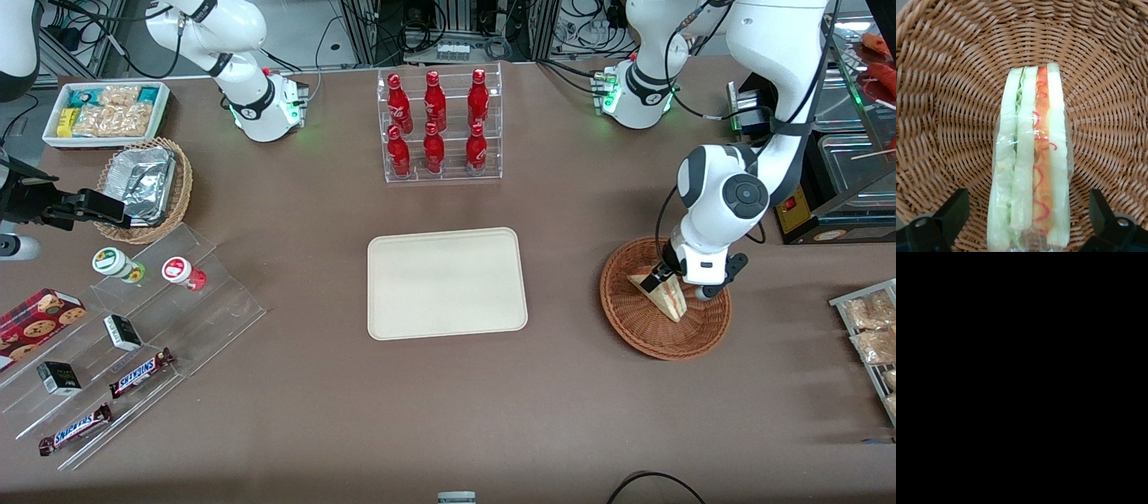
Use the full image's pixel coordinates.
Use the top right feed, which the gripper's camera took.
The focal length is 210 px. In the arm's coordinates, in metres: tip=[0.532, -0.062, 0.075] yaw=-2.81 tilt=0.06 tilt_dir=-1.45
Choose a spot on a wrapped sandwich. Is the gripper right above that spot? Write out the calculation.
Wrapped sandwich: pixel (1031, 166)
Going straight down, the gripper lands at: (1030, 192)
Gap right in the picture ≈ 0.002 m
Gap up in the picture ≈ 0.029 m
Picture right, in the arm's axes = (cos(yaw), sin(yaw)) = (cos(-2.81), sin(-2.81)) = (-0.946, -0.326)
Picture up, in the arm's axes = (-sin(yaw), cos(yaw)) = (0.326, -0.946)
Move = gap right × picture right + gap up × picture up = 0.002 × (-0.946, -0.326) + 0.029 × (0.326, -0.946) = (0.008, -0.028) m
New position = tip + move = (0.532, -0.062) + (0.008, -0.028) = (0.540, -0.090) m
Distance to move = √(0.008² + (-0.028)²) = 0.029 m
Lined up (within 0.02 m)? 0.029 ≥ 0.02, so no
